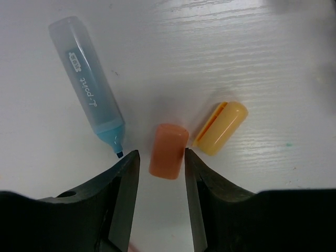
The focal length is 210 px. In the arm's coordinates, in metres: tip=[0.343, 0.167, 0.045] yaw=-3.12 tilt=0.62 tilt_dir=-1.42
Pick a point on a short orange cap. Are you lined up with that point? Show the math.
Short orange cap: at (168, 152)
Going straight down, the gripper lands at: (162, 151)
Offset right in the image: about 0.004 m
Offset up in the image: about 0.000 m
Image right, in the arm's axes = (cos(yaw), sin(yaw)) = (cos(-3.12), sin(-3.12)) = (-1.000, -0.022)
Image up, in the arm's axes = (-sin(yaw), cos(yaw)) = (0.022, -1.000)
Move = offset right * image right + offset up * image up = 0.004 * (-1.000, -0.022) + 0.000 * (0.022, -1.000) = (-0.004, 0.000) m
New position = tip + move = (0.343, 0.167) + (-0.004, 0.000) = (0.339, 0.167) m
Length of the move = sqrt((-0.004)^2 + 0.000^2) = 0.004 m
Lined up (within 0.02 m)? 0.004 < 0.02, so yes
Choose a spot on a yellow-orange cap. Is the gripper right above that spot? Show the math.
Yellow-orange cap: at (220, 128)
Going straight down, the gripper lands at: (162, 151)
Offset right in the image: about 0.040 m
Offset up in the image: about 0.019 m
Image right, in the arm's axes = (cos(yaw), sin(yaw)) = (cos(-3.12), sin(-3.12)) = (-1.000, -0.022)
Image up, in the arm's axes = (-sin(yaw), cos(yaw)) = (0.022, -1.000)
Move = offset right * image right + offset up * image up = 0.040 * (-1.000, -0.022) + 0.019 * (0.022, -1.000) = (-0.040, -0.020) m
New position = tip + move = (0.343, 0.167) + (-0.040, -0.020) = (0.303, 0.147) m
Length of the move = sqrt((-0.040)^2 + (-0.020)^2) = 0.045 m
Lined up (within 0.02 m)? 0.045 >= 0.02, so no
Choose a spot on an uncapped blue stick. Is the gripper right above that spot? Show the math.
Uncapped blue stick: at (86, 91)
Going straight down, the gripper lands at: (162, 151)
Offset right in the image: about -0.052 m
Offset up in the image: about 0.044 m
Image right, in the arm's axes = (cos(yaw), sin(yaw)) = (cos(-3.12), sin(-3.12)) = (-1.000, -0.022)
Image up, in the arm's axes = (-sin(yaw), cos(yaw)) = (0.022, -1.000)
Move = offset right * image right + offset up * image up = -0.052 * (-1.000, -0.022) + 0.044 * (0.022, -1.000) = (0.053, -0.043) m
New position = tip + move = (0.343, 0.167) + (0.053, -0.043) = (0.396, 0.124) m
Length of the move = sqrt(0.053^2 + (-0.043)^2) = 0.068 m
Lined up (within 0.02 m)? 0.068 >= 0.02, so no
